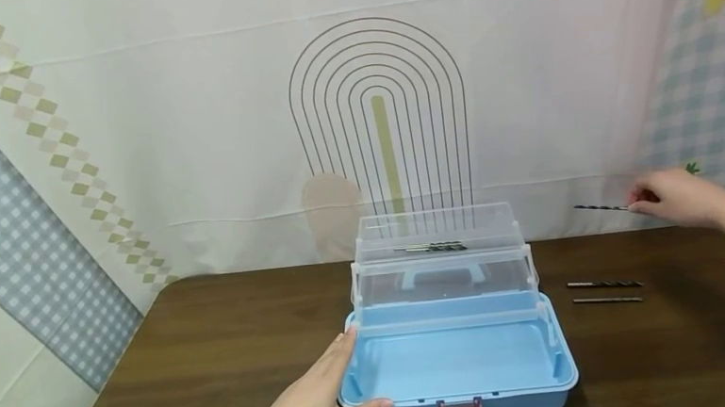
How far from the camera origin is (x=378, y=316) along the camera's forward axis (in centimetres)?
61.4

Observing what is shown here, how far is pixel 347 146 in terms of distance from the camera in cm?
67.7

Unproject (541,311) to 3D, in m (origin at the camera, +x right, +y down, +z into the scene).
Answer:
(0.223, 0.149, 0.534)

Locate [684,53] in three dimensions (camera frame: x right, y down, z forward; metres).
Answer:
(0.425, -0.221, 0.551)

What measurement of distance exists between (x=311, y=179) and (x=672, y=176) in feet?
1.611

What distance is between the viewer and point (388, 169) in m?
0.698

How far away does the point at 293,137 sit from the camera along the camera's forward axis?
26.41 inches

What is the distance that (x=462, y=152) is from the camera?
675 millimetres

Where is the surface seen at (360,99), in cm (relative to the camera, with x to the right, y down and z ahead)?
(-0.2, -16.1, 63.6)

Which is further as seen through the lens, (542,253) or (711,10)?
(542,253)

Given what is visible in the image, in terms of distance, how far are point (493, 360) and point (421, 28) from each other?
488 millimetres

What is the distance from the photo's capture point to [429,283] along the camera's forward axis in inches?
27.80

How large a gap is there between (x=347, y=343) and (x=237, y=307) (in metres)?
0.280

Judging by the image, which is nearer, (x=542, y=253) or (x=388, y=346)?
(x=388, y=346)

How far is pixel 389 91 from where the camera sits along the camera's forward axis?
628mm

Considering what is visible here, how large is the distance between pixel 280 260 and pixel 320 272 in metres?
0.076

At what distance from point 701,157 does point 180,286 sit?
2.932ft

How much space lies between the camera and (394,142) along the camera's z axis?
0.673 m

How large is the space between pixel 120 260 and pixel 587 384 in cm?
72.9

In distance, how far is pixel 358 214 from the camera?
0.744m

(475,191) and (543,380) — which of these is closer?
(543,380)
